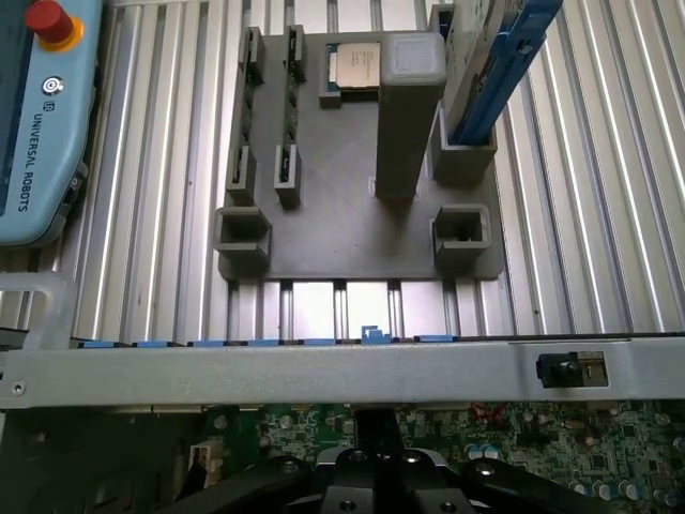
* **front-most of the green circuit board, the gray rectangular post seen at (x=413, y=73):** gray rectangular post
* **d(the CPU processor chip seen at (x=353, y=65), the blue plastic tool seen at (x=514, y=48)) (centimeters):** 16.1
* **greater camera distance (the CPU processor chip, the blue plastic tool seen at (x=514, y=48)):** CPU processor chip
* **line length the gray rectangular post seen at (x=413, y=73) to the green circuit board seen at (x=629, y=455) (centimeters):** 25.0
